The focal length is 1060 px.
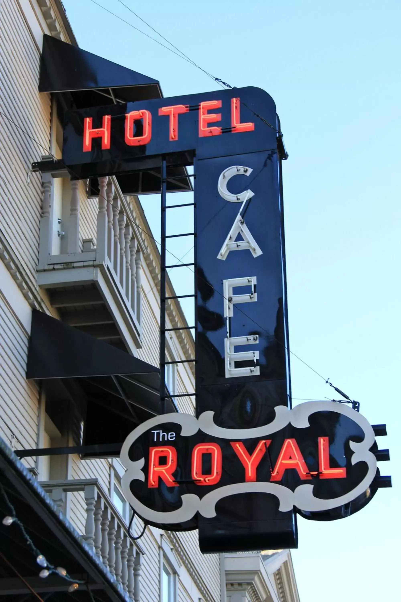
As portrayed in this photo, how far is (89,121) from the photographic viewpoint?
1664 centimetres

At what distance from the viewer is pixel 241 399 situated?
13.8 m

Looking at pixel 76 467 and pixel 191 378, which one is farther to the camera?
pixel 191 378

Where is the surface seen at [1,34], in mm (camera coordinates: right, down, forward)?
(-2792, -3738, 14945)

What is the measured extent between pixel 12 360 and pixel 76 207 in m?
2.98

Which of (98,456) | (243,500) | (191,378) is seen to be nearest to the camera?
(243,500)

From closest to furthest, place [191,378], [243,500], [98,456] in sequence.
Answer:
1. [243,500]
2. [98,456]
3. [191,378]

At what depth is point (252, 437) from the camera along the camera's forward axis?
13383mm

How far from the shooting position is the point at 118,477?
752 inches

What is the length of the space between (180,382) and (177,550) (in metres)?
4.41

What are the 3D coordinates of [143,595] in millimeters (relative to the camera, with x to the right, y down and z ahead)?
(-1039, 5319, 19250)

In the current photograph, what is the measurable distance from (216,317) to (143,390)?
2071 mm

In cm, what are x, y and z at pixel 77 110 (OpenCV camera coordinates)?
(-193, -298, 1672)

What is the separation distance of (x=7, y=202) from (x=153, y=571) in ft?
29.6

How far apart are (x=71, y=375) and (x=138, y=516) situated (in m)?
2.40

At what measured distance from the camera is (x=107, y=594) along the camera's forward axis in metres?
11.3

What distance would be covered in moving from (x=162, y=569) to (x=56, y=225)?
834 cm

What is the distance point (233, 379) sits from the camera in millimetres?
14016

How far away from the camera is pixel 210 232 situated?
49.8 ft

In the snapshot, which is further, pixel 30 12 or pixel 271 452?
pixel 30 12

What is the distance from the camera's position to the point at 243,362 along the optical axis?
14156mm

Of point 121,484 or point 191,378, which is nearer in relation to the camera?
point 121,484

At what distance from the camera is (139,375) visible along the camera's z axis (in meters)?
15.4
